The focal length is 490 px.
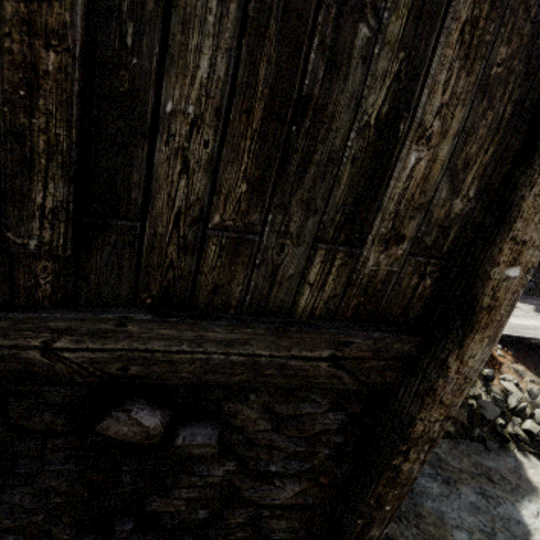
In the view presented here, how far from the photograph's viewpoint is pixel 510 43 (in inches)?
69.2

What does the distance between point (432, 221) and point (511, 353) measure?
236 inches

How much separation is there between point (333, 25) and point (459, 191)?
3.16 feet

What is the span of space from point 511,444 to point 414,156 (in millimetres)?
5675

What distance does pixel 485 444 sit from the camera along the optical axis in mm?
6375

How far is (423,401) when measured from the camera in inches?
114

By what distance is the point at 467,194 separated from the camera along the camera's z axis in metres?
2.15

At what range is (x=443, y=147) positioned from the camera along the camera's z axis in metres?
1.95

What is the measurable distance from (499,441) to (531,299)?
3029 mm

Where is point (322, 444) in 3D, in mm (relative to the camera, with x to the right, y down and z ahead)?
(292, 988, 3120)

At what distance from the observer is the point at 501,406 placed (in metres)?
6.71

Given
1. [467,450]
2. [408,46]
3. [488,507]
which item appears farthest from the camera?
[467,450]

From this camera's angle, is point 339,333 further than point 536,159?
Yes

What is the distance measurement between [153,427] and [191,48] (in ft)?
5.96

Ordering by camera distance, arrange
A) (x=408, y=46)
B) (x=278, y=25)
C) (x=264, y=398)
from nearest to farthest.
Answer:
(x=278, y=25) → (x=408, y=46) → (x=264, y=398)

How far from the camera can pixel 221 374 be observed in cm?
246

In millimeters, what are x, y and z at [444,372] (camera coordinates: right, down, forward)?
(891, 503, 2752)

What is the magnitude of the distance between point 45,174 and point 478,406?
6325mm

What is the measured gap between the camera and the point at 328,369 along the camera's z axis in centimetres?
263

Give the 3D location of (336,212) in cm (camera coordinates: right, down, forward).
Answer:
(27, -25, 203)

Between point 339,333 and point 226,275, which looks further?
point 339,333

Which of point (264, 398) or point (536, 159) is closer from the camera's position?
point (536, 159)

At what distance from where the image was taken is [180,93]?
1.54 metres
